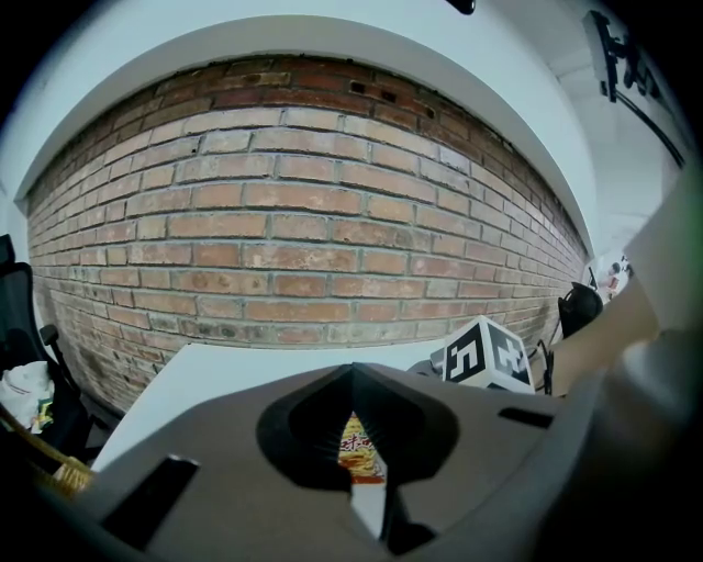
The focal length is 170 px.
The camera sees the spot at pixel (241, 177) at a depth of 25.8 cm.
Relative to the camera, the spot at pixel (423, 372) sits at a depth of 20.6 cm.
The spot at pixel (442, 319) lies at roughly 45.0 cm from the camera.
